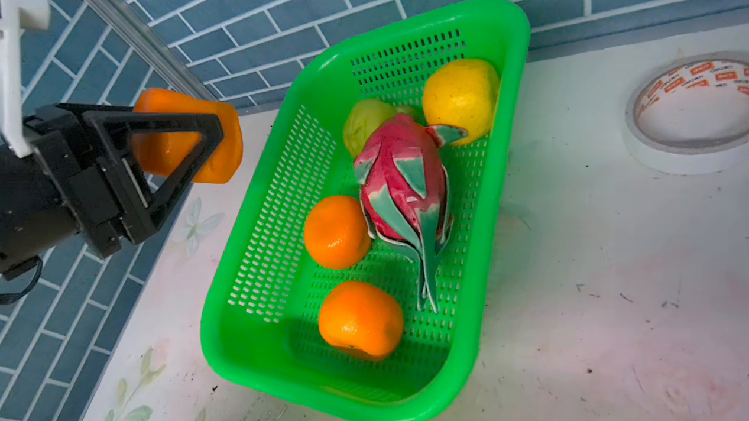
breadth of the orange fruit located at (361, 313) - 7.5 centimeters.
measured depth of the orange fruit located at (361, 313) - 34.3 centimeters.
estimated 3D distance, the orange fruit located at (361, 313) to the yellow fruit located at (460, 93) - 21.6 centimeters.
